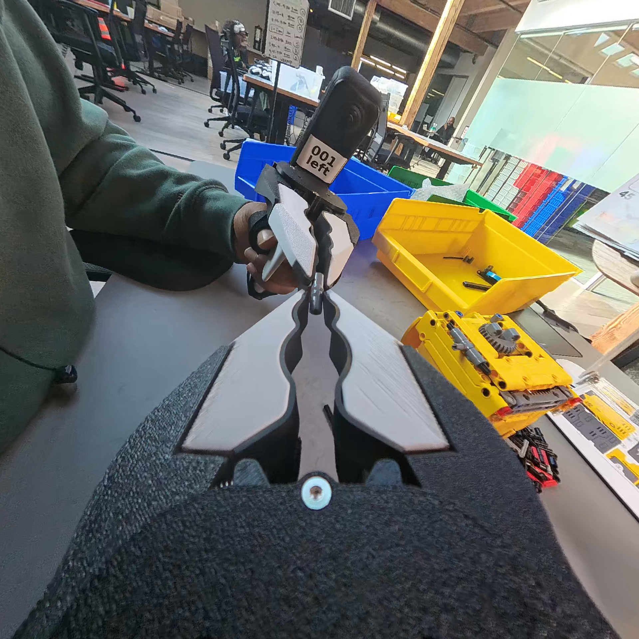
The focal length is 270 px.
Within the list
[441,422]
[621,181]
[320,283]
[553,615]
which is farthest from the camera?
[621,181]

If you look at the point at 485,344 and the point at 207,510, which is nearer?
the point at 207,510

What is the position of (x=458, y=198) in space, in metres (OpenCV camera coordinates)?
(0.317, -0.276, 0.611)

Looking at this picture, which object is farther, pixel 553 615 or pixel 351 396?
pixel 351 396

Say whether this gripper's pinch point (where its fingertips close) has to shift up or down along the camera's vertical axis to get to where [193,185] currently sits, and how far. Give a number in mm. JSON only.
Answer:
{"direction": "up", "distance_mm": 126}

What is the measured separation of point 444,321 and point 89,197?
1.194 feet

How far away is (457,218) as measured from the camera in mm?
536

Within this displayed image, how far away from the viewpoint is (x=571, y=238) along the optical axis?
4.271 m

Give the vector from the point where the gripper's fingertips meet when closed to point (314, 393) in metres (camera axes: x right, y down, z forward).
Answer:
(-0.004, 0.083, 0.096)

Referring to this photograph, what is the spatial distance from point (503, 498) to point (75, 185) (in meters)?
0.387

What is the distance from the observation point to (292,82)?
2225 millimetres

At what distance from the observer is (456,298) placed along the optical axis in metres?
0.358

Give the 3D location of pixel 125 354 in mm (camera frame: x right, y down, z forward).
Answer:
(-162, 29, 224)

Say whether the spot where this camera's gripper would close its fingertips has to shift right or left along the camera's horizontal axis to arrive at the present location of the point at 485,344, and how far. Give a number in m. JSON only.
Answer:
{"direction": "right", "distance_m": 0.121}

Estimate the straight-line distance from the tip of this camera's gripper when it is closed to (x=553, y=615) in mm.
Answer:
132

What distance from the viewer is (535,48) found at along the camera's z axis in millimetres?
4138

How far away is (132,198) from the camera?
279 mm

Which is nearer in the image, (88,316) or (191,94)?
(88,316)

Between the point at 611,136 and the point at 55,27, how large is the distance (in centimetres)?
604.6

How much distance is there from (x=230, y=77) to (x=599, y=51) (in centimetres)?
469.1

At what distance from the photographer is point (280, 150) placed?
0.505 meters

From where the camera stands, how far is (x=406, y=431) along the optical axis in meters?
0.067

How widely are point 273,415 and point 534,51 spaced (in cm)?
673.6

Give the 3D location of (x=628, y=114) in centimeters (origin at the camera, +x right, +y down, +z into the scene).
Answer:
(355.5, -235.5, 308.8)

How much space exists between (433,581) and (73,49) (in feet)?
14.681

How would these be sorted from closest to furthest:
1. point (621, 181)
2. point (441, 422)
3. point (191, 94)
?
1. point (441, 422)
2. point (621, 181)
3. point (191, 94)

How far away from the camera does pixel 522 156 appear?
166.24 inches
